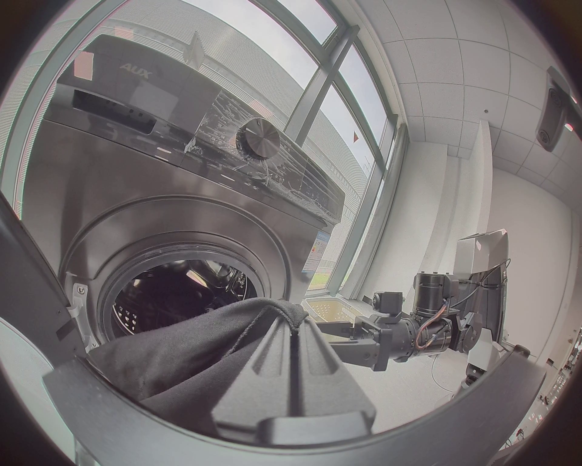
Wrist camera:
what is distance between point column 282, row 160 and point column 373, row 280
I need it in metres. 2.360
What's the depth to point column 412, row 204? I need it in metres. 1.929
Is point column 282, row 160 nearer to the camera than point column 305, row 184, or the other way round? point column 282, row 160
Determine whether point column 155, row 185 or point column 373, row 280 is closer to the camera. point column 155, row 185
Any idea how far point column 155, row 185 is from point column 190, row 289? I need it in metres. 0.464
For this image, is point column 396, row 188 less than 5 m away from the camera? Yes
